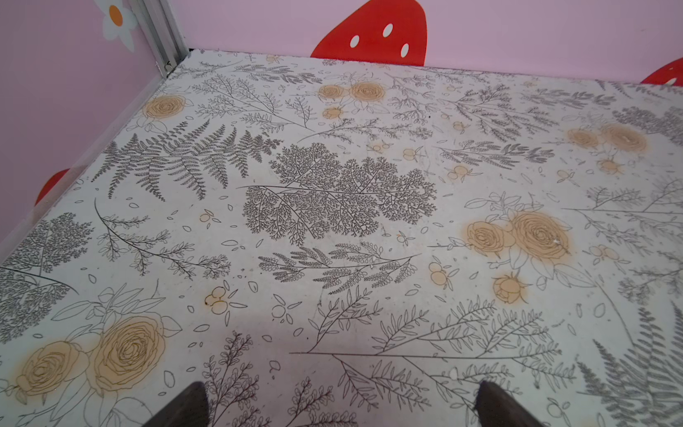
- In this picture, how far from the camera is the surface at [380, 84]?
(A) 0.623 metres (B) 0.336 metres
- (B) 0.336 metres
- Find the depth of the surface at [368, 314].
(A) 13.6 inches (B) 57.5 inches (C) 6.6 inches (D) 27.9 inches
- (C) 6.6 inches
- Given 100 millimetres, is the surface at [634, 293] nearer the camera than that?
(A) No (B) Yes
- (A) No
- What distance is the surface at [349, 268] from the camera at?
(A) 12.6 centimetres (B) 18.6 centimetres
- (B) 18.6 centimetres
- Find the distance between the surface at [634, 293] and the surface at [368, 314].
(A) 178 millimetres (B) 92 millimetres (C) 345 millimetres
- (A) 178 millimetres
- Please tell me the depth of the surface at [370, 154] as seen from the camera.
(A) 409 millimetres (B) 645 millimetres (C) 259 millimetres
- (C) 259 millimetres
